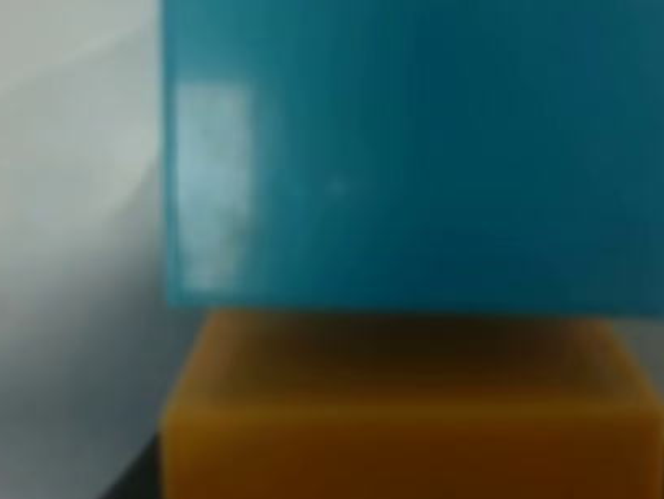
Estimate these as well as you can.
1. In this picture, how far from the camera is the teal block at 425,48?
81 mm
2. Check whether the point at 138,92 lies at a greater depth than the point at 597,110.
Yep
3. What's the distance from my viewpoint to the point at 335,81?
82 mm
